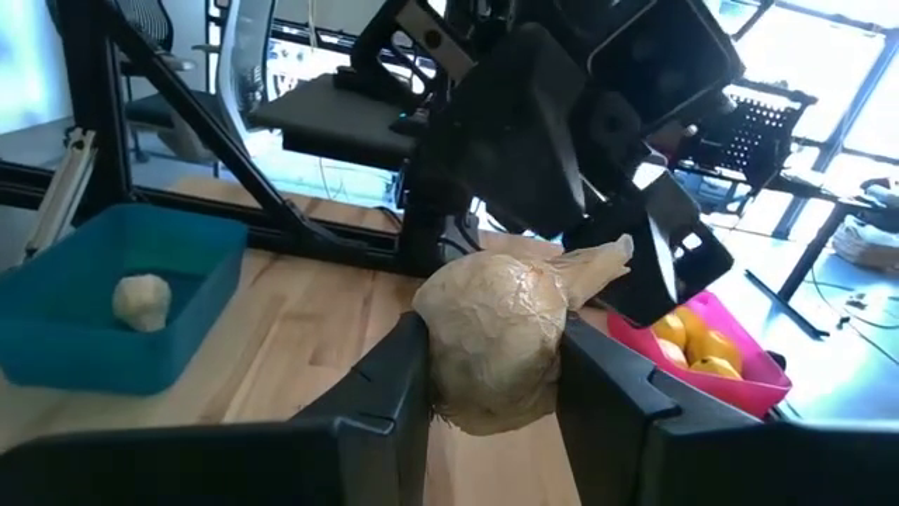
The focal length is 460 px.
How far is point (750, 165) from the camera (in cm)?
217.2
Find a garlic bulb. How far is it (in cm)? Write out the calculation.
Position in the image: (495, 301)
Edges: (521, 258), (539, 416)
Span in the image = √((539 - 521)² + (416 - 258)²) = 159 px
Real span ≈ 3.2 cm
Depth = focal length · real span / span in the image = 460 · 3.2 / 159 = 9.3 cm
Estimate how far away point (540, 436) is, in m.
0.387
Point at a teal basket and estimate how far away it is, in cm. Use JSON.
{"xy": [70, 349], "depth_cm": 30.1}
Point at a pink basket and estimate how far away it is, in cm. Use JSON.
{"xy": [753, 394], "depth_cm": 41.3}
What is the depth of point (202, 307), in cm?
36.9
